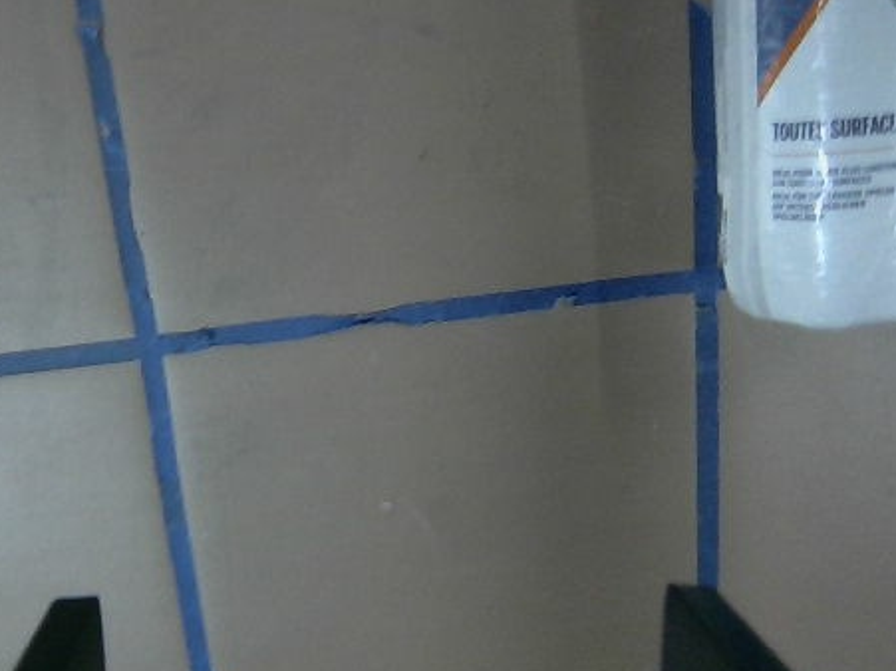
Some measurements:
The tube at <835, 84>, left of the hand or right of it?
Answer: right
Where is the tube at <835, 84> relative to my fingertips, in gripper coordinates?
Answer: 16.3 centimeters to the right; 11.1 centimeters up; 15.5 centimeters forward
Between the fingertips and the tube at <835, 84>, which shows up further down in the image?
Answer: the fingertips
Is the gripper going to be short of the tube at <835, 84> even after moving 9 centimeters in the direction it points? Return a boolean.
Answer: true
